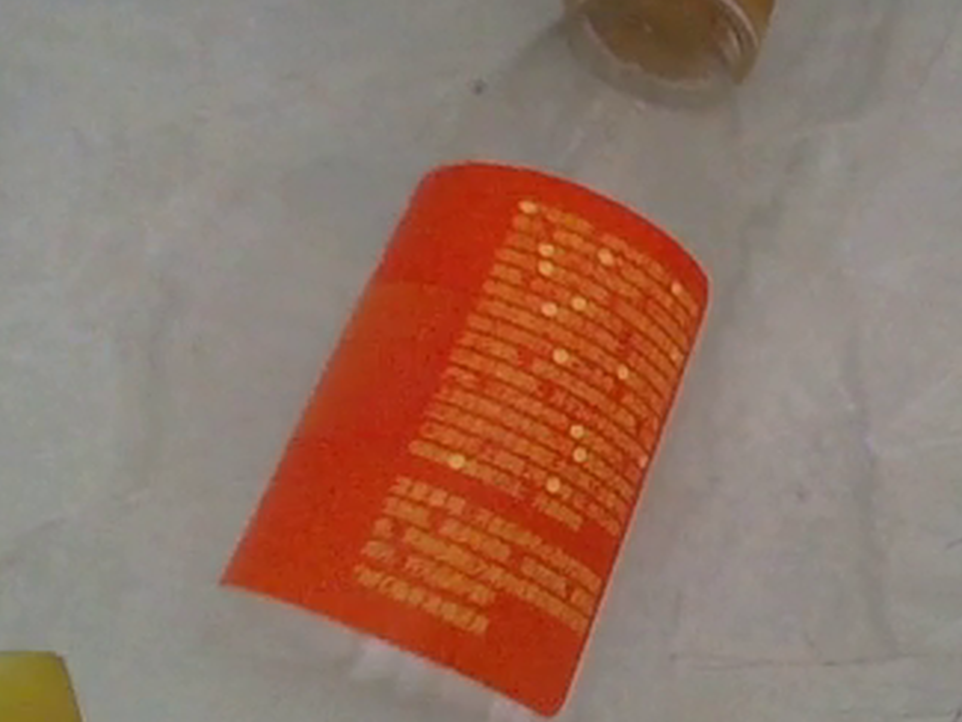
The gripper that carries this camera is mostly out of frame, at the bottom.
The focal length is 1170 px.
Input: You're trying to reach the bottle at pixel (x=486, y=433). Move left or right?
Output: left
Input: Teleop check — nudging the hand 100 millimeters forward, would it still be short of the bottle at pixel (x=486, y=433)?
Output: no
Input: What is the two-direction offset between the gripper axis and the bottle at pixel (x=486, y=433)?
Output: left: 13 millimeters, down: 21 millimeters
